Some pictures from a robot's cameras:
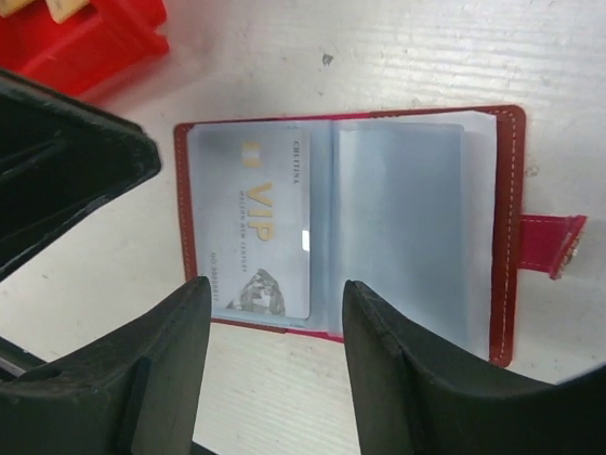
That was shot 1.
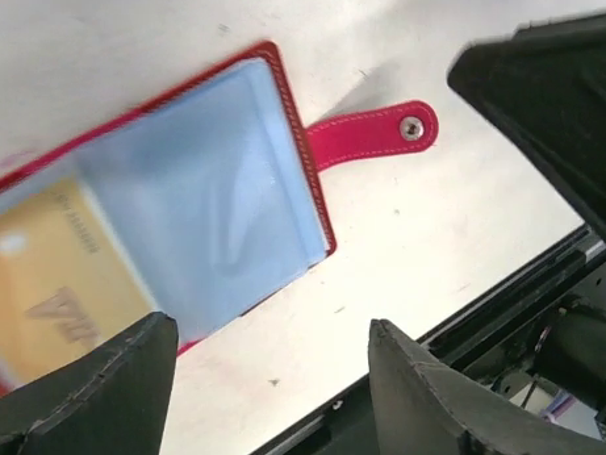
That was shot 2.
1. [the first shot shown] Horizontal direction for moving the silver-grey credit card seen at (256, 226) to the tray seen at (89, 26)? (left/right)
Left.
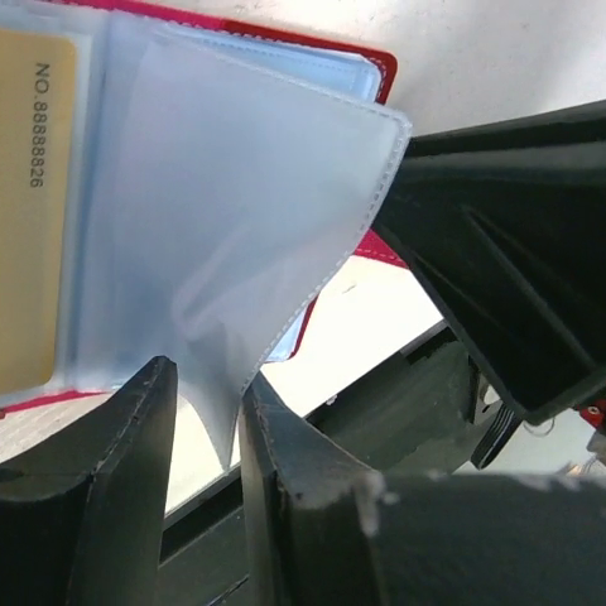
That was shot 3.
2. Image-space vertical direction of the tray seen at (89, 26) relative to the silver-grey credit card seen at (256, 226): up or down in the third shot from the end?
Up.
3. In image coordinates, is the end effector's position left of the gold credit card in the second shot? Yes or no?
No.
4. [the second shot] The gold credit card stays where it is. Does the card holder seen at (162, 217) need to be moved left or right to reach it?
Left.
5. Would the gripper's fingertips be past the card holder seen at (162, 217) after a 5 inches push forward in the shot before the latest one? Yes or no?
Yes.
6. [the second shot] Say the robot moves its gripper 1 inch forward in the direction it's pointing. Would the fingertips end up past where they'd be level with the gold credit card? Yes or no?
No.
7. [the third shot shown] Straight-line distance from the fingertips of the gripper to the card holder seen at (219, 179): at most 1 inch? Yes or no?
No.
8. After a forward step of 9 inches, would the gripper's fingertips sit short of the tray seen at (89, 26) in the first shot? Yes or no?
No.
